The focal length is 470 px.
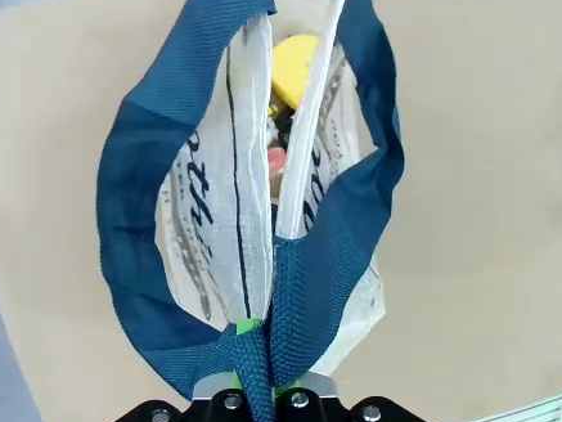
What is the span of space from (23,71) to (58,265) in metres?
0.218

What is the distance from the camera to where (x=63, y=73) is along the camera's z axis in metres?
0.434

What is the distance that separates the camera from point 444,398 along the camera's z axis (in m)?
0.566

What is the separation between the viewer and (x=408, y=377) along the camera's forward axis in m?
0.551

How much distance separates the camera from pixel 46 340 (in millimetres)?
500

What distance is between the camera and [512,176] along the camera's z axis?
1.630 ft

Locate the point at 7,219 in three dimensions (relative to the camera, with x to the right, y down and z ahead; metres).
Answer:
(-0.309, 0.006, 0.463)

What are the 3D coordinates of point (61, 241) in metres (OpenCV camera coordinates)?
(-0.243, 0.031, 0.475)

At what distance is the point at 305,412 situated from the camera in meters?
0.102

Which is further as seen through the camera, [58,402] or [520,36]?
[58,402]

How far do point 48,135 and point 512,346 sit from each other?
24.61 inches

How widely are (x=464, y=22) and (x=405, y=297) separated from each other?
319 mm

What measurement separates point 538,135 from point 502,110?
0.060m

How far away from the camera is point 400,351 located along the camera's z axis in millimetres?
540

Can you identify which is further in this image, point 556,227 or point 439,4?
point 556,227

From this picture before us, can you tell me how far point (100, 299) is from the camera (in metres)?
0.493

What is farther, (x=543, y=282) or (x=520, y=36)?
(x=543, y=282)

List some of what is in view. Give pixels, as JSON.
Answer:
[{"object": "yellow pack", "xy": [296, 67]}]
